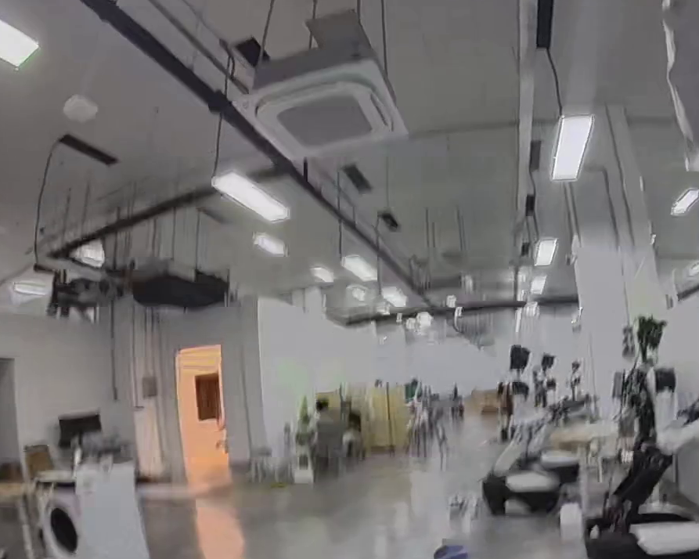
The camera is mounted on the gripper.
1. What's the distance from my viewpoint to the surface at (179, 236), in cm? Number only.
774.2
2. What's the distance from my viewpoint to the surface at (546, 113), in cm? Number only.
582.4
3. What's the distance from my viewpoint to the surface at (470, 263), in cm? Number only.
819.4
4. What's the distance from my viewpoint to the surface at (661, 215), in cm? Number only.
623.2
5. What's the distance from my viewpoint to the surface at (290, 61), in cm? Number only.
306.8
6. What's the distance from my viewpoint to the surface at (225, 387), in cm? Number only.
723.1
